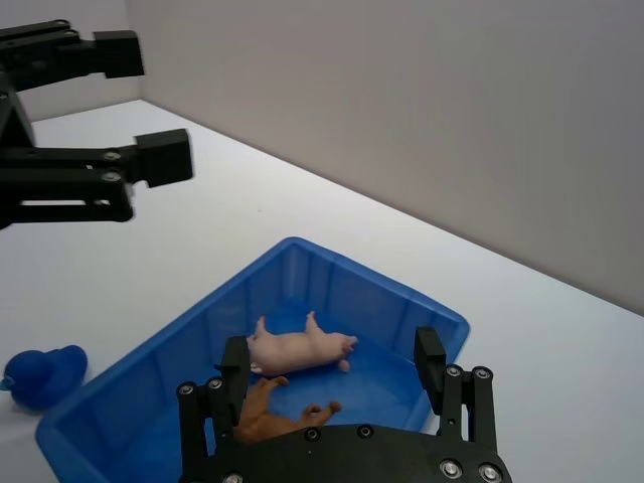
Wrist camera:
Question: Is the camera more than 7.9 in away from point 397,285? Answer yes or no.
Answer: yes

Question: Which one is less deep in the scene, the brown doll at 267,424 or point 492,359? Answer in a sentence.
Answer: That's the brown doll at 267,424.

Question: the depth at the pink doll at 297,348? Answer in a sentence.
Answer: I'd estimate 12.7 in.

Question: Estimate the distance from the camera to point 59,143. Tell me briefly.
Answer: 25.6 in, roughly.

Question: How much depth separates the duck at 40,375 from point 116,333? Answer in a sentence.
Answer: I'd say 3.0 in.

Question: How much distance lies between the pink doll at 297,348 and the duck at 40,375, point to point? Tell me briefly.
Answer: Estimated: 7.3 in.

